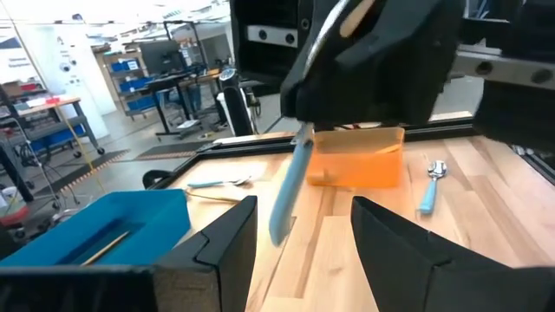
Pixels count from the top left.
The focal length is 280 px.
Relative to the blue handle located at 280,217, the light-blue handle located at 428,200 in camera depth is farther.
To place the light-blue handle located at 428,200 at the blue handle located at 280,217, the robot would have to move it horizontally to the left in the image.
